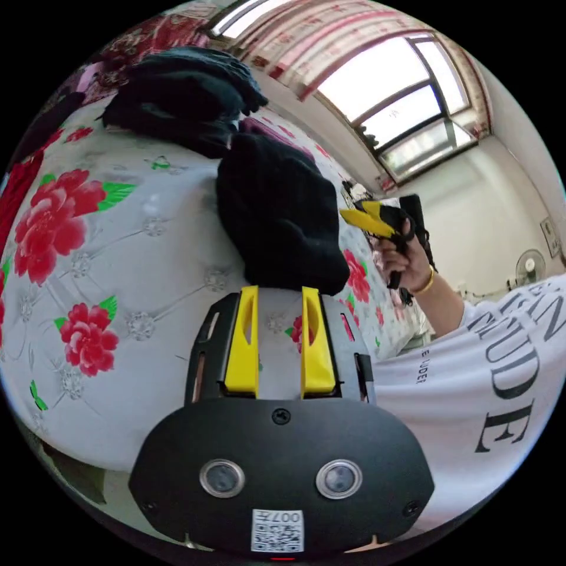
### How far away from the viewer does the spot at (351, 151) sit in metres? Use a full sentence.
In camera coordinates, the spot at (351, 151) has a depth of 1.630 m.

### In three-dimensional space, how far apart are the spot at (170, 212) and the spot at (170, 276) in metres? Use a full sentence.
The vector from the spot at (170, 212) to the spot at (170, 276) has a length of 0.117 m.

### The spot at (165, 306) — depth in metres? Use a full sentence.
From the viewpoint of this photo, the spot at (165, 306) is 0.183 m away.

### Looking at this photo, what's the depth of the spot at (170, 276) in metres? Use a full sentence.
Judging by eye, the spot at (170, 276) is 0.199 m from the camera.

